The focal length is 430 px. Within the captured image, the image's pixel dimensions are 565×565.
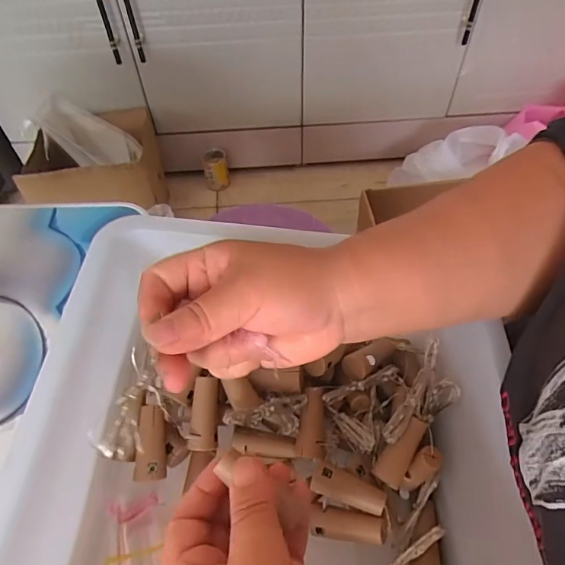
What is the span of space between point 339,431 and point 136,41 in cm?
95.1

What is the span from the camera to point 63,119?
1031mm

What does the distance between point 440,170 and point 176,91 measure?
677mm

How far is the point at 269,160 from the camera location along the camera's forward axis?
1212mm

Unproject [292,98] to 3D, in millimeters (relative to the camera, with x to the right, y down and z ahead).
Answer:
(26, -457, 1078)

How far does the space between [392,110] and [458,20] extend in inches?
9.25

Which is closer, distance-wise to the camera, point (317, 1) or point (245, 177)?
point (317, 1)

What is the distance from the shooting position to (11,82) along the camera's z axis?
95.2 centimetres

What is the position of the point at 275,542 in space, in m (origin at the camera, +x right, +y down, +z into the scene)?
(-0.003, 0.111, 0.185)

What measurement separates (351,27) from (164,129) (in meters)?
0.506

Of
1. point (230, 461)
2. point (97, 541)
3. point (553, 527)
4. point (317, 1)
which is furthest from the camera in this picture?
point (317, 1)

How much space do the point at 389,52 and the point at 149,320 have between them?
3.392 feet

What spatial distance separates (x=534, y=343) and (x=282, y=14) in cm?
91.5

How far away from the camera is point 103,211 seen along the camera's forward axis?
42.2cm

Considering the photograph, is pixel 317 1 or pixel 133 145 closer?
pixel 317 1

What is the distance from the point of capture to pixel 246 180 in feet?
3.985

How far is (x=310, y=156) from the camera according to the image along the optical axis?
3.983 ft

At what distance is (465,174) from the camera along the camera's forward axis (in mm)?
1102

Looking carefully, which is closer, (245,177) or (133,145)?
(133,145)

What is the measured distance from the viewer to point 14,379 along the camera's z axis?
0.319 metres

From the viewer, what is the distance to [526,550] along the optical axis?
249 millimetres

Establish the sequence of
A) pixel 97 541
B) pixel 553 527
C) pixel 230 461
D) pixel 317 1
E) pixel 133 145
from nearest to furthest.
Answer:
pixel 553 527 → pixel 230 461 → pixel 97 541 → pixel 317 1 → pixel 133 145

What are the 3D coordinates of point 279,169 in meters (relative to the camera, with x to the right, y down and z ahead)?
(-0.010, -0.320, 1.229)
